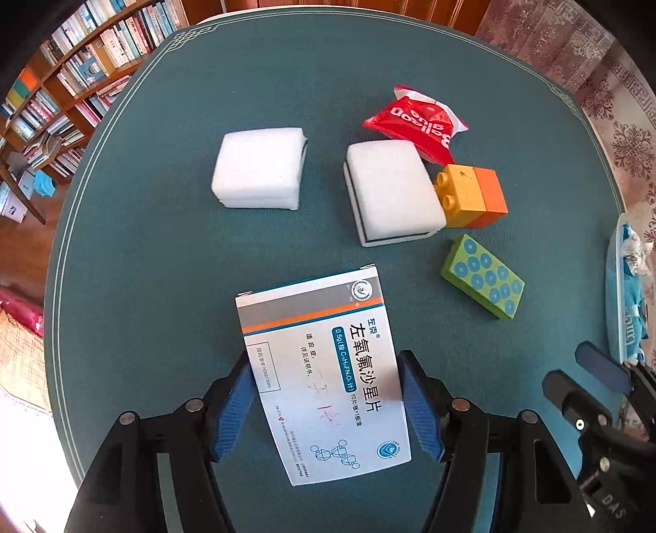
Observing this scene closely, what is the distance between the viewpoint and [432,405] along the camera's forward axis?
2.90 inches

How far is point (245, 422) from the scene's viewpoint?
0.426 ft

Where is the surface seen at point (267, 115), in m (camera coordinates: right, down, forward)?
(-0.049, -0.136, 0.160)

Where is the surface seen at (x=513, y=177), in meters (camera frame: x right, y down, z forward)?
(0.158, -0.094, 0.159)

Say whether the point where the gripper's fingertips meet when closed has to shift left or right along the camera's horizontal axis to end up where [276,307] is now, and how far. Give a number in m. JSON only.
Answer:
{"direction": "left", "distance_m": 0.022}

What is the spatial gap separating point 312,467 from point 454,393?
0.315ft

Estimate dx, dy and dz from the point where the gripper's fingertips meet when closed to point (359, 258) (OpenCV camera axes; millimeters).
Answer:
(17, -52, 15)

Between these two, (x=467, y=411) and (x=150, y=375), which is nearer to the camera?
(x=467, y=411)

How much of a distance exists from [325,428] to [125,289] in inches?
6.38

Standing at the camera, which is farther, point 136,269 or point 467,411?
point 136,269

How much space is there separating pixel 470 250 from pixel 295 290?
10.0 centimetres

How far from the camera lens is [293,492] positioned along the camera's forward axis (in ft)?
0.407

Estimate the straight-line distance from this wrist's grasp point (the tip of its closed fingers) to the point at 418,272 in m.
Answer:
0.071

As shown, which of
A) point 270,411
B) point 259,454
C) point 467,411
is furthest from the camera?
point 259,454

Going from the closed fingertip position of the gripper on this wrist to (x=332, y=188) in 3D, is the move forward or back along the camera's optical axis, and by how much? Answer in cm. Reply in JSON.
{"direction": "forward", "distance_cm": 2.1}

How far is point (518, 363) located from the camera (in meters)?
0.138

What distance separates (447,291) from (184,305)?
0.164 metres

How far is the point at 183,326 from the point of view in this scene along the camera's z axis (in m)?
0.136

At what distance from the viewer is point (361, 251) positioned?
0.146m

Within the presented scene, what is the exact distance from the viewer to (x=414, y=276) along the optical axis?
0.145 metres

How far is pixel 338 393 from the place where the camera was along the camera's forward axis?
0.329ft

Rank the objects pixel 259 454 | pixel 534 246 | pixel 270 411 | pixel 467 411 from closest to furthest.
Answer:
1. pixel 467 411
2. pixel 270 411
3. pixel 259 454
4. pixel 534 246

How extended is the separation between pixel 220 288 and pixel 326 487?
143 millimetres

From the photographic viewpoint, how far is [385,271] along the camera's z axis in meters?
0.144

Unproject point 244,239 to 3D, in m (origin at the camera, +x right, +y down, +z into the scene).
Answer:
(-0.052, -0.029, 0.145)

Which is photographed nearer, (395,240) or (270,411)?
(270,411)

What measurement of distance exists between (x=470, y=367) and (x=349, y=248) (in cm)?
10.8
